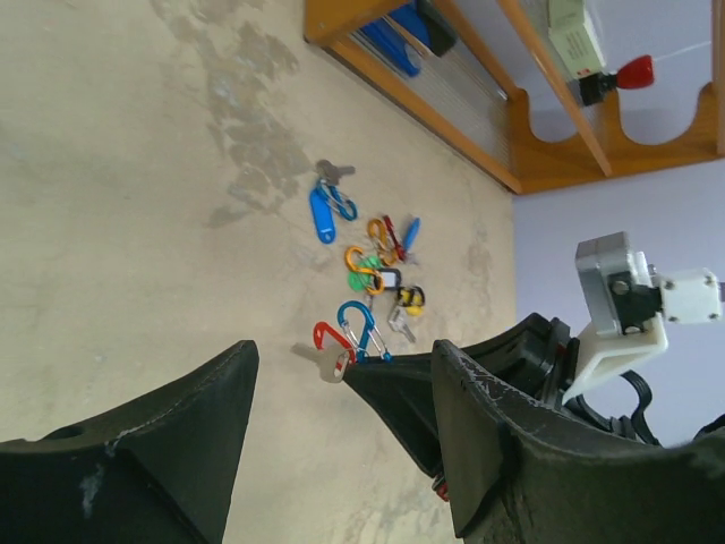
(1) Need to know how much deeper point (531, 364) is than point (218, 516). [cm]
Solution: 9.8 cm
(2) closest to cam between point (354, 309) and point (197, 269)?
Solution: point (197, 269)
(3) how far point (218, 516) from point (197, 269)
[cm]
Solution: 20.0 cm
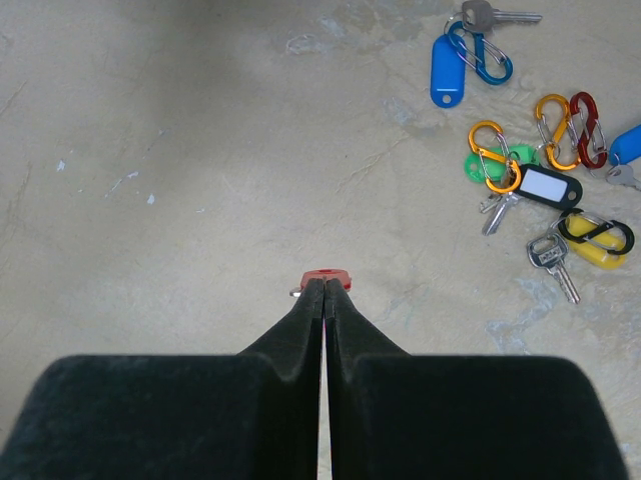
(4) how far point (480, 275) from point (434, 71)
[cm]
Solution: 14.2 cm
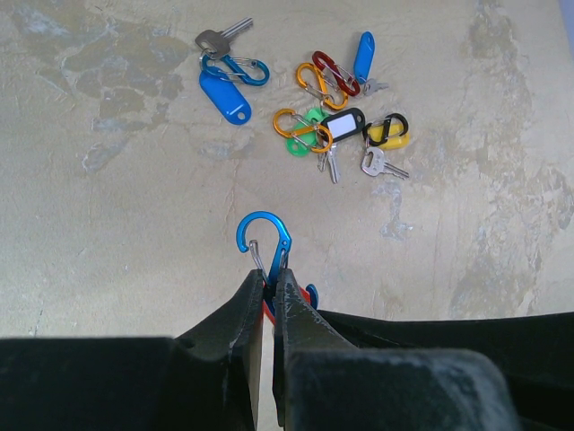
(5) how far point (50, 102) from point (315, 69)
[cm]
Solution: 19.5 cm
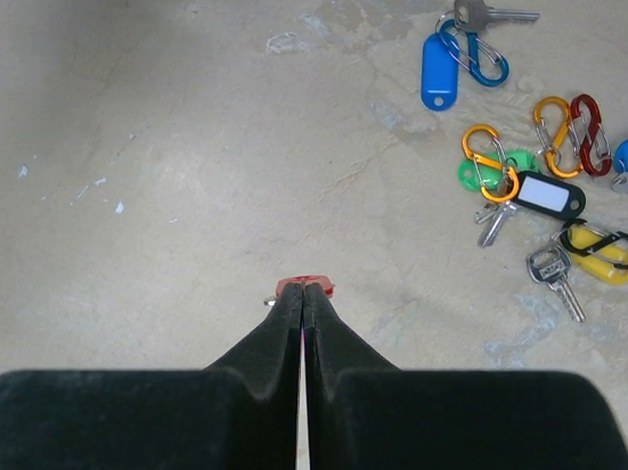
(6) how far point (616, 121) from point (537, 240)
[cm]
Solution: 8.8 cm
